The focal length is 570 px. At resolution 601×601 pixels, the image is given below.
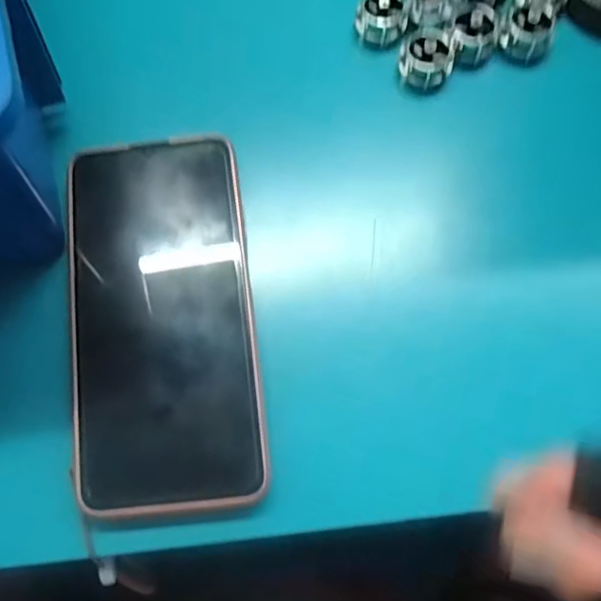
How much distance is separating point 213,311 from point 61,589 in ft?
1.659

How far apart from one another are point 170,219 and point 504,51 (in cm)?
18.8

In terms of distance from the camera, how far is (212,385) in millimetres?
229

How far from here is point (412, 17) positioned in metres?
0.315

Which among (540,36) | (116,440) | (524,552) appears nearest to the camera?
(524,552)

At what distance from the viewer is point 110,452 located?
0.709 feet

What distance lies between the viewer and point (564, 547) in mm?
170

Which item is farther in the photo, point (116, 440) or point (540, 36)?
point (540, 36)

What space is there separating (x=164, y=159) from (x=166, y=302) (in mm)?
72

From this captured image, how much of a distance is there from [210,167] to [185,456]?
0.132 meters

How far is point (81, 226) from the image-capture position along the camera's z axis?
0.840ft

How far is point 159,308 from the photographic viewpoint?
24.1cm

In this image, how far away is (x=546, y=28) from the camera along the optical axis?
30.8cm

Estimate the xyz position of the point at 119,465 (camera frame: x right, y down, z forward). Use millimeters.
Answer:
(-74, 68, 215)

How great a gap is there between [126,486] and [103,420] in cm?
2.9

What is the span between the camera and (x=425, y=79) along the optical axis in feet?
0.986

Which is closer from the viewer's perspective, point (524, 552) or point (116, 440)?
point (524, 552)

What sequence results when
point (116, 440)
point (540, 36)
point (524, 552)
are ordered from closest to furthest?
point (524, 552), point (116, 440), point (540, 36)

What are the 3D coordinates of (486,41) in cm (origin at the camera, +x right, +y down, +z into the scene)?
(8.6, -12.2, 30.7)

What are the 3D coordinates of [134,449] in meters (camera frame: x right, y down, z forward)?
(-0.069, 0.062, 0.218)

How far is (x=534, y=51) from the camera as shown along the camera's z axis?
30.9 cm

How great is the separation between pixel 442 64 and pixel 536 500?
0.699 feet
